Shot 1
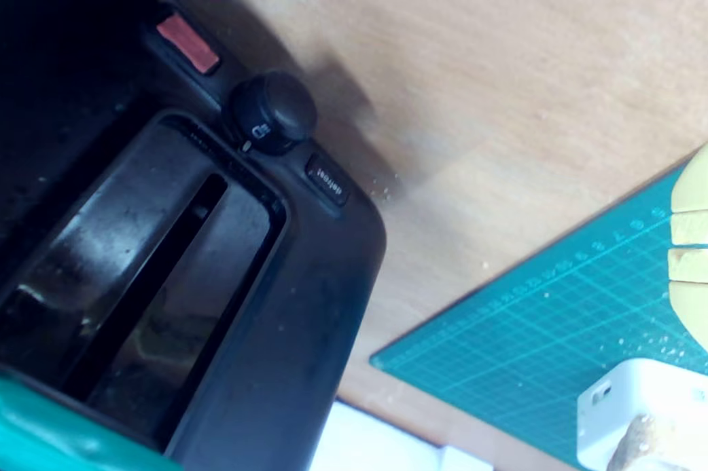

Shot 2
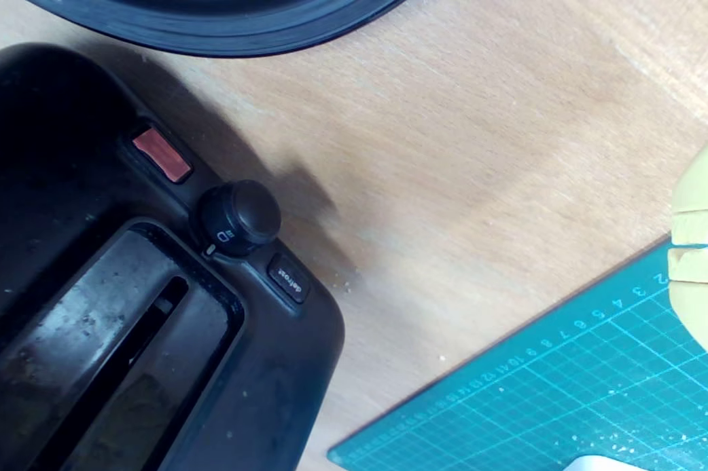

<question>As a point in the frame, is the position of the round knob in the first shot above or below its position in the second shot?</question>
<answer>above</answer>
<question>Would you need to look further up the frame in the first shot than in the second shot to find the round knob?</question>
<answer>yes</answer>
